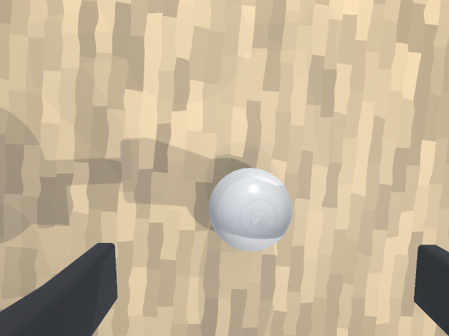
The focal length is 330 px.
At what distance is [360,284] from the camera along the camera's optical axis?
20.7cm

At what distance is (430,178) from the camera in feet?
0.678

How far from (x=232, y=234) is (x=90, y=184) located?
0.085 meters

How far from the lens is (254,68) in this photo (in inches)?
7.39

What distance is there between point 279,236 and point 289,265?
0.048 metres

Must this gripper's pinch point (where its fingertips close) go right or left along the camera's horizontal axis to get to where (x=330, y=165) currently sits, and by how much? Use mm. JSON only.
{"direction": "right", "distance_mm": 50}

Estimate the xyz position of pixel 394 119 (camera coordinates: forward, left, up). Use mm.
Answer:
(200, -103, 30)

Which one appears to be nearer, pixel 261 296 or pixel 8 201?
pixel 8 201

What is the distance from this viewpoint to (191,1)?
18.1cm

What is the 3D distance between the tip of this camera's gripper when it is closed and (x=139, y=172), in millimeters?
99

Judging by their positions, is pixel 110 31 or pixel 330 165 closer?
pixel 110 31

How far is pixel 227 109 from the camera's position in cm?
18.8

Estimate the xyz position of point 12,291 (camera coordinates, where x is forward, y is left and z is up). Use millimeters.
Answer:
(182, 117, -68)

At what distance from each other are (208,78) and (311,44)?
6.3 cm

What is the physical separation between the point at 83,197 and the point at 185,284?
0.077m

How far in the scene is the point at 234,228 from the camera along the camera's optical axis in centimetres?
15.4

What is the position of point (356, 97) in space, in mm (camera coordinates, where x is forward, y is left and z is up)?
(196, -78, 42)

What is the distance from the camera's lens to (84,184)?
0.598ft

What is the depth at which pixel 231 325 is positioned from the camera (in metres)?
0.199

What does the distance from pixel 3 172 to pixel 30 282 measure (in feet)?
0.205

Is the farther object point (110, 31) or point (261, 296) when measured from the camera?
point (261, 296)

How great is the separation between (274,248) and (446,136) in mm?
128

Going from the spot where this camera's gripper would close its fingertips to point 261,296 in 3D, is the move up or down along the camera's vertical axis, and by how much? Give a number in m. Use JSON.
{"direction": "down", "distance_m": 0.041}

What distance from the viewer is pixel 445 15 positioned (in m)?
0.199

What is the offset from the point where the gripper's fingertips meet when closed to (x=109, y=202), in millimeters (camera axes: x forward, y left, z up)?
(69, 78, 18)
